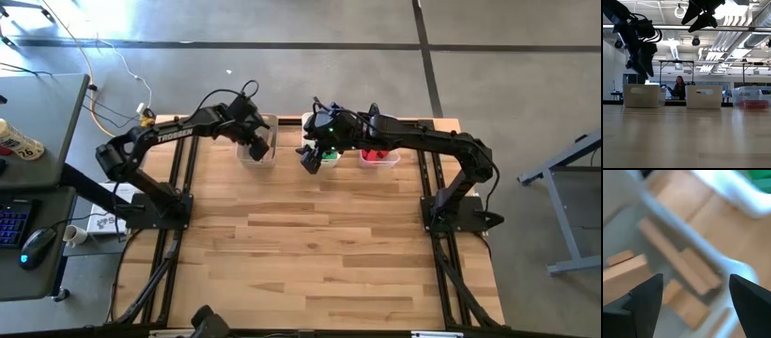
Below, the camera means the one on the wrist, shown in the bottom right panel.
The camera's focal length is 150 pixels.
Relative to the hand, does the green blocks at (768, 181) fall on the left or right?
Right.
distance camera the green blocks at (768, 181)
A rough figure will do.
About 9 inches.
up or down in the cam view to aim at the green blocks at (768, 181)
Up.
